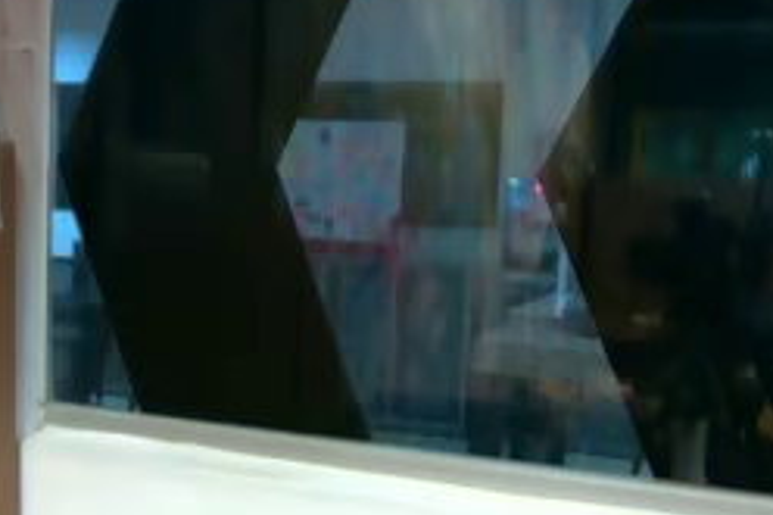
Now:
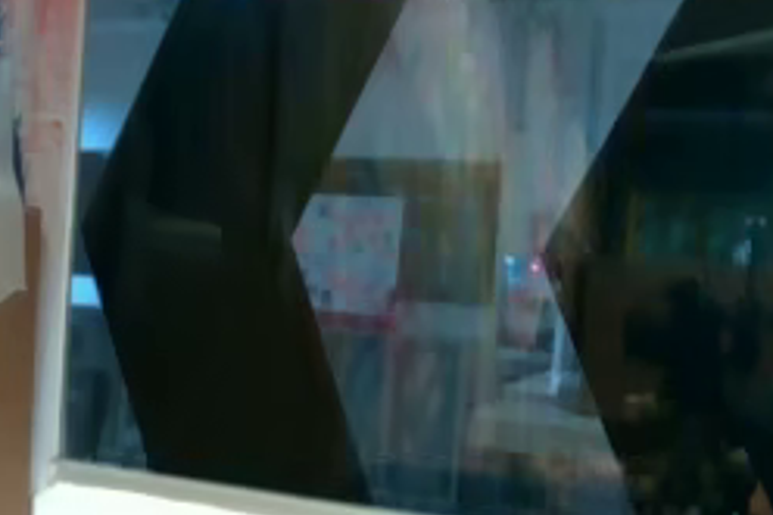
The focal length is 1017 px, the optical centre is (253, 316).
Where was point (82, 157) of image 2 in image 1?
[57, 88]
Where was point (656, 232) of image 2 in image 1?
[662, 149]
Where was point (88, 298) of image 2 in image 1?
[70, 235]
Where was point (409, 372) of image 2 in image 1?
[412, 299]
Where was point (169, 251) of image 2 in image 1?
[150, 184]
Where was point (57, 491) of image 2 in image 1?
[46, 436]
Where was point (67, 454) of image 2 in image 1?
[54, 397]
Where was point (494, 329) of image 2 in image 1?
[498, 252]
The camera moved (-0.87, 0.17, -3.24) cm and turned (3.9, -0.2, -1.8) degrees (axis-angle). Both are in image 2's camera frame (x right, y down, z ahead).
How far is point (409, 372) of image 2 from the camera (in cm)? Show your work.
Same point in image 1: (412, 299)
Lens distortion: small
Without the rotation = (412, 299) rotated by (-3.9, 0.2, 1.8) degrees = (415, 373)
Disparity in x = 415 - 409 = 6 px, too small to triangulate
Depth ~ 81.1 cm
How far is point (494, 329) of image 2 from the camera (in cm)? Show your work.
Same point in image 1: (498, 252)
Lens distortion: small
Without the rotation = (498, 252) rotated by (-3.9, 0.2, 1.8) degrees = (502, 329)
Disparity in x = 502 - 494 = 8 px, too small to triangulate
Depth ~ 78.5 cm
